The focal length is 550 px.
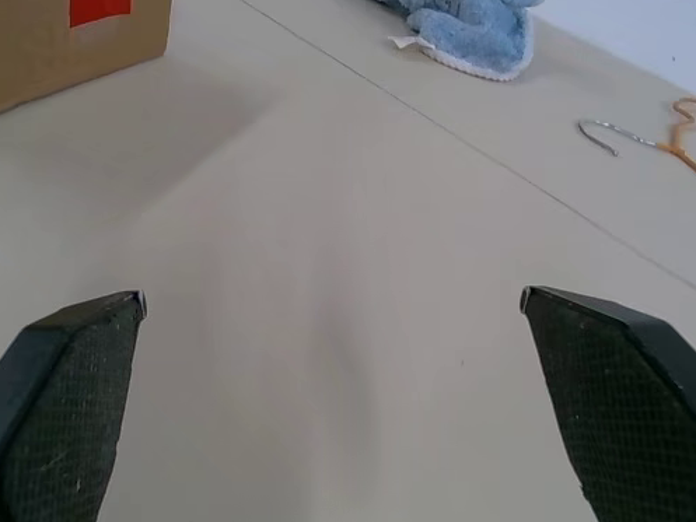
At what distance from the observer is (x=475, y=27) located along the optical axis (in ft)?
1.59

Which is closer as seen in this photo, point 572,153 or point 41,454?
point 41,454

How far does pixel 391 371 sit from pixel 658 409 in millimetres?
129

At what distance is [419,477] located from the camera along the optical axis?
0.17 metres

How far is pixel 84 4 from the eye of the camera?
0.25 m

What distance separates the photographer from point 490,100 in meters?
0.43

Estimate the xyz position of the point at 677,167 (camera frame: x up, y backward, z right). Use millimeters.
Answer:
(71, -438, 249)

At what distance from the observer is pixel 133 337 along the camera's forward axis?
9.6 cm

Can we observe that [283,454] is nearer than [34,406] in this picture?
No

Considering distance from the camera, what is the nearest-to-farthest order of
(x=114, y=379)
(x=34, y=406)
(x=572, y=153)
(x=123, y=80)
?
(x=34, y=406)
(x=114, y=379)
(x=123, y=80)
(x=572, y=153)

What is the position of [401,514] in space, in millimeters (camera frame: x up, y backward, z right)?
(-71, -156, 15)

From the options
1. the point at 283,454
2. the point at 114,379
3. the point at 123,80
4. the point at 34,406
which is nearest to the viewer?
the point at 34,406

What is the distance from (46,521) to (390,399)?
13.3 cm

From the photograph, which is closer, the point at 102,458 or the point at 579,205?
the point at 102,458

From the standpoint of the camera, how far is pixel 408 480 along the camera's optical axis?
0.539ft

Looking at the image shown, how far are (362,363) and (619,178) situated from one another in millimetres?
282

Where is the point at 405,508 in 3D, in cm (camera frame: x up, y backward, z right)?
(-7.0, -15.8, 1.6)

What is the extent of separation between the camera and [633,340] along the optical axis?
0.241ft

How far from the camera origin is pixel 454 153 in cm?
34.7

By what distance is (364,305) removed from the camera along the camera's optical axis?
0.707 feet

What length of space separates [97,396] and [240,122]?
0.787 ft

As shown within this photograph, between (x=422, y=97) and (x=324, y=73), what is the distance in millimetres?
71
